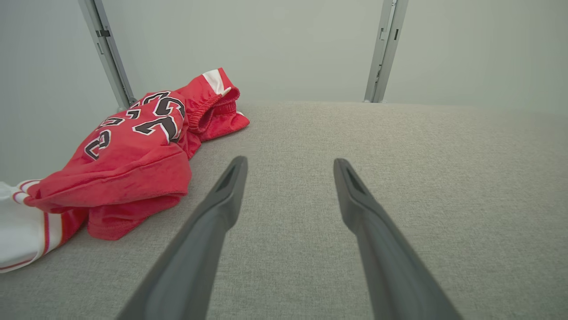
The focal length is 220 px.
**Need to know how much deeper pixel [260, 91] is than pixel [54, 262]. I need it in centimetres. Answer in a sentence.**
The depth gap between pixel [54, 262] and the farther pixel [260, 91] is 69.3 cm.

**how far is pixel [443, 273] from pixel [443, 120] in real life
I need it in centimetres. Answer in a sentence.**
The distance separating pixel [443, 120] and pixel [443, 273] is roughly 33.4 cm.

**distance from camera to pixel [443, 120] in centimetres? Answer in a sentence.**
The depth at pixel [443, 120] is 42.3 cm.

**need distance pixel [273, 45] to pixel [260, 91]
I need it in centimetres. Answer in a sentence.**
A string stretched from pixel [273, 45] to pixel [260, 91] would measure 18.3 cm.

**Tell me the distance from the viewpoint to pixel [273, 86]. I need it in centimetres. Answer in a sentence.**
The z-distance from the camera to pixel [273, 86] is 87.6 cm.

**Tell me how far into the scene pixel [98, 51] sits, measured from the camera. I need it in centimetres. Answer in a sentence.**
Pixel [98, 51] lies at roughly 68.7 cm from the camera.

**How far is pixel [443, 273] from me, looking through this camera in centimetres? Answer in a sentence.**
Judging by eye, pixel [443, 273] is 19.4 cm from the camera.

**From this vantage point, how far off is pixel [273, 45] in centimetres? Answer in a sentence.**
The camera sees pixel [273, 45] at a depth of 79.4 cm.

